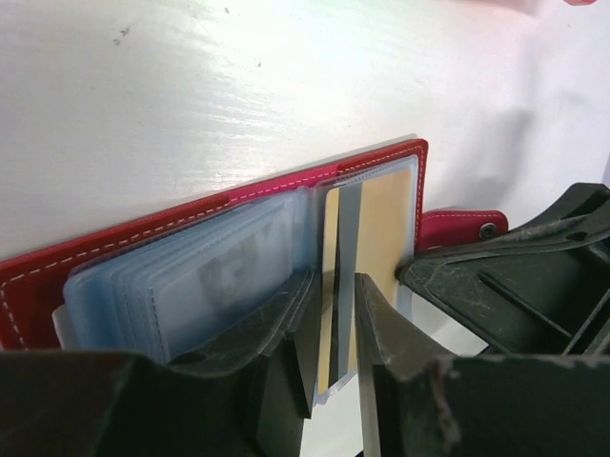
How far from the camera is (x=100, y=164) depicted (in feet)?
0.315

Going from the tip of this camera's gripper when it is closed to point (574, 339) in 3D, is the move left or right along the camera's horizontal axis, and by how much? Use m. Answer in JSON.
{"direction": "right", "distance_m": 0.105}

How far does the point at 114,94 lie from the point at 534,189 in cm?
33.7

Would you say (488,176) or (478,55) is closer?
(478,55)

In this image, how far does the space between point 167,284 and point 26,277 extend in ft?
0.088

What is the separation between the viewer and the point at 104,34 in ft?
0.294

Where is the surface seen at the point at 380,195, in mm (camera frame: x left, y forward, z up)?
(-30, 160, 13)

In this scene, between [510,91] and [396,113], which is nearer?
[396,113]

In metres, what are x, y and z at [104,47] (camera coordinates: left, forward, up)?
(0.041, 0.090, 0.038)

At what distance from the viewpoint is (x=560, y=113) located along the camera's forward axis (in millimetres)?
330

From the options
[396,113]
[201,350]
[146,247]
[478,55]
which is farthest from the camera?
[478,55]

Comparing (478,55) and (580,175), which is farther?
(580,175)

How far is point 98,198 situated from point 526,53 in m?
0.259

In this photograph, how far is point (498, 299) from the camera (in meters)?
0.177

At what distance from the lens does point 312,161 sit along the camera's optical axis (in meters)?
0.142

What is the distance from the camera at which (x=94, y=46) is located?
0.089m

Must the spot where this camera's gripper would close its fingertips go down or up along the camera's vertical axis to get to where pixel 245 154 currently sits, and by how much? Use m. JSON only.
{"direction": "up", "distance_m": 0.040}

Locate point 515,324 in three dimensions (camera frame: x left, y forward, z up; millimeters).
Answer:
(-94, 176, -43)

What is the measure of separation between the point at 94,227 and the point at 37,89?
0.030m

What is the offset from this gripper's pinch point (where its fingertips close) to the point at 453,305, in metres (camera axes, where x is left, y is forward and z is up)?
(-0.054, 0.028, -0.016)

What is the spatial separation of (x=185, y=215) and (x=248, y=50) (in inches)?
1.86

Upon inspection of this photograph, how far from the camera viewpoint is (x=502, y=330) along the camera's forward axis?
0.578 feet

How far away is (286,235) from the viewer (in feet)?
0.426

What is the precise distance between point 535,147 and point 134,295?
1.026 feet

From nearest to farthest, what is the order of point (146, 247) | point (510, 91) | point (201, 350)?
point (201, 350) → point (146, 247) → point (510, 91)

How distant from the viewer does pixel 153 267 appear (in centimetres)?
9.6

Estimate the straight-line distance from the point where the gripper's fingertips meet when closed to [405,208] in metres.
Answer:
0.050
